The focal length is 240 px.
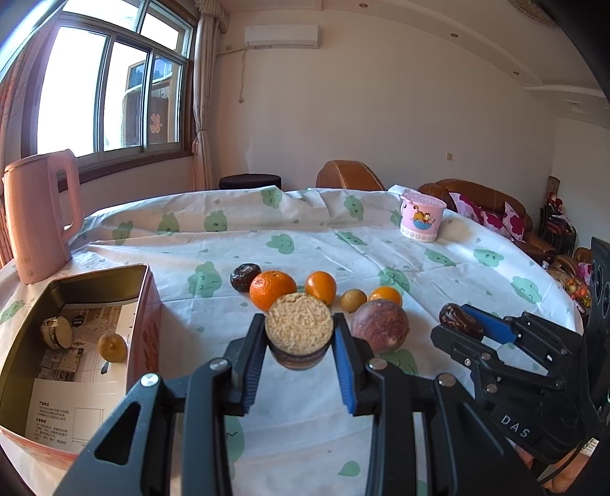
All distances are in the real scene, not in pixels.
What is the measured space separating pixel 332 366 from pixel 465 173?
10.684ft

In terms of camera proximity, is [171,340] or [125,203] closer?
[171,340]

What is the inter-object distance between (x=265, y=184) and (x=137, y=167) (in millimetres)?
1127

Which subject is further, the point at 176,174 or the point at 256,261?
the point at 176,174

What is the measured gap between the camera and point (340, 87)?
1967mm

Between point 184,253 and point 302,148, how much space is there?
7.677 feet

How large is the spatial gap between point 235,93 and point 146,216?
2433mm

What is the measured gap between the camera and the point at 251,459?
0.331ft

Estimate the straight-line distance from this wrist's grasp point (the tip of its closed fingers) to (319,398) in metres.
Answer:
0.07

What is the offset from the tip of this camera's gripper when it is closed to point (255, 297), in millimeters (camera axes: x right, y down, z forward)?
(-41, 1, 89)

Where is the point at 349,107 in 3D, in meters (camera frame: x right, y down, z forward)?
(0.555, -1.660, 2.075)

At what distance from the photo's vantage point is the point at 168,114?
164.0 cm

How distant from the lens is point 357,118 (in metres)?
2.13

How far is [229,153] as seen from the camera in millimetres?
2339

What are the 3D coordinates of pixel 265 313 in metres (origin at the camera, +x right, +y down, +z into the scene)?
(-0.033, 0.052, 0.227)

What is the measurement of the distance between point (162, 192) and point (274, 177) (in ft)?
3.45

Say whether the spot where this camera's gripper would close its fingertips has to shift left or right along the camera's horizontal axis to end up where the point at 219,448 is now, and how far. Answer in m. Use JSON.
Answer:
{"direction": "left", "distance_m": 0.020}

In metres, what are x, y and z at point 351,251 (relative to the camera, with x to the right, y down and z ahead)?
(0.083, -0.015, 0.359)

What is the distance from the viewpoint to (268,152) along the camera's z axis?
234.3 centimetres

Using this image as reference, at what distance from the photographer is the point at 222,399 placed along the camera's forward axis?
0.07 metres

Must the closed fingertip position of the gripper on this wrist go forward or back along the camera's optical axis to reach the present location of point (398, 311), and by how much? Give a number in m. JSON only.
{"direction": "forward", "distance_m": 0.042}

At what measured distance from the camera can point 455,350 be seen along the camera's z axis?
0.12 meters

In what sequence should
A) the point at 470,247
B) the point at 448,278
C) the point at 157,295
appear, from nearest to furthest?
the point at 157,295, the point at 448,278, the point at 470,247

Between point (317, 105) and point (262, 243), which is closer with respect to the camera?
point (262, 243)

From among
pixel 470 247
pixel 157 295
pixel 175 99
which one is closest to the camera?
pixel 157 295

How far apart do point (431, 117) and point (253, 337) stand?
3.03 meters

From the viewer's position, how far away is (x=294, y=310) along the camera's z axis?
0.364 feet
